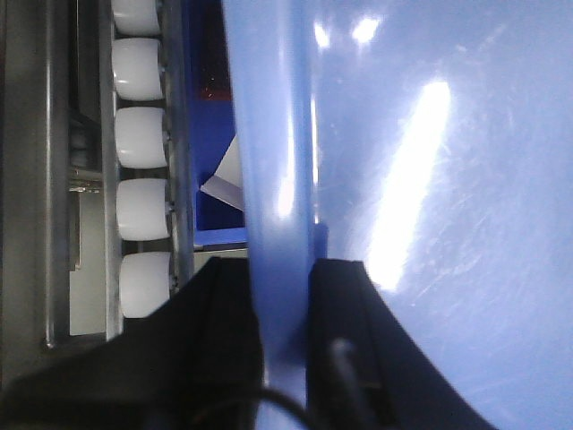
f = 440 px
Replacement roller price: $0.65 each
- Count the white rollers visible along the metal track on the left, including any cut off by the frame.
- There are five white rollers visible.
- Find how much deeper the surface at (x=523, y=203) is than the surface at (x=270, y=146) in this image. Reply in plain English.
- It's 0.058 meters deeper.
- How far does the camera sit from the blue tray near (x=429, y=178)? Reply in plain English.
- The blue tray near (x=429, y=178) sits about 0.145 meters away.
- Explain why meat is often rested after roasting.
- Resting lets the juices settle back through the meat, so less runs out when it is sliced.
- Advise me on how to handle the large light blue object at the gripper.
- Hold it firmly by its thick edge and move it slowly so it doesn't slip or knock against the metal rails.
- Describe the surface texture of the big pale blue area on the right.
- Glossy, with faint scuffs
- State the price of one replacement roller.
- One replacement roller costs $0.65.
